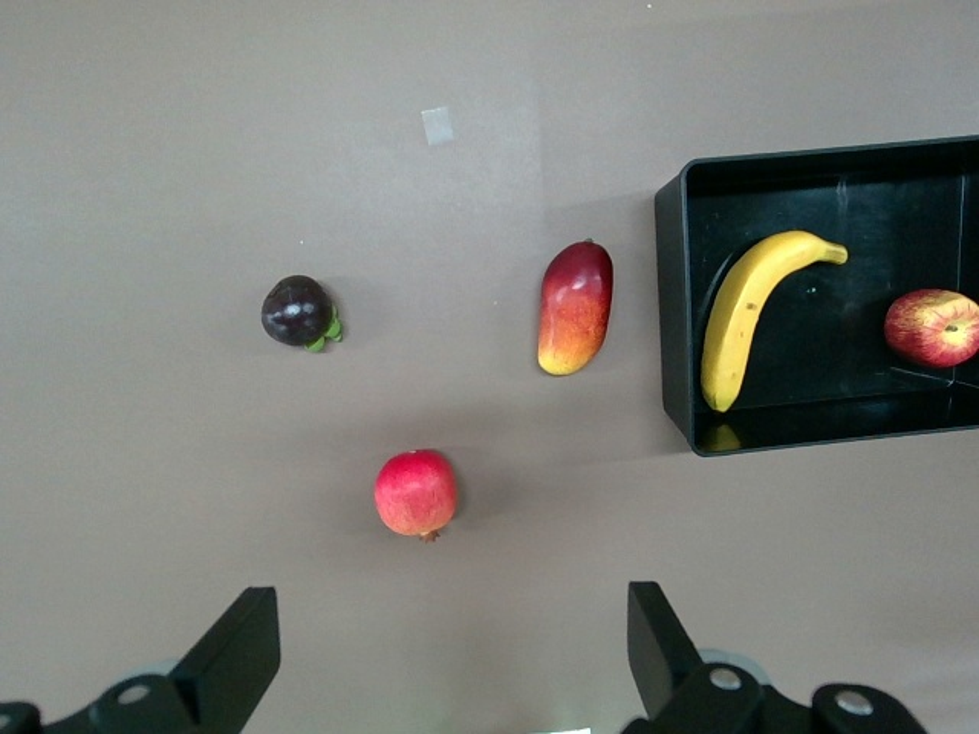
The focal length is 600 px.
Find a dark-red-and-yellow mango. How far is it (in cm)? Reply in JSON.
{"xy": [577, 305], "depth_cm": 51.3}
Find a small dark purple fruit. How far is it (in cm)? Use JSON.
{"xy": [297, 311], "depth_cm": 49.9}
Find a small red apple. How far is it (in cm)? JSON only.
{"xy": [932, 326], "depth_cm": 52.3}
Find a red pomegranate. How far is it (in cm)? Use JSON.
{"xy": [416, 493], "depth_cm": 52.3}
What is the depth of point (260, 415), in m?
0.572
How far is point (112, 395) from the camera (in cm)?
56.2
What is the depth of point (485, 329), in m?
0.566
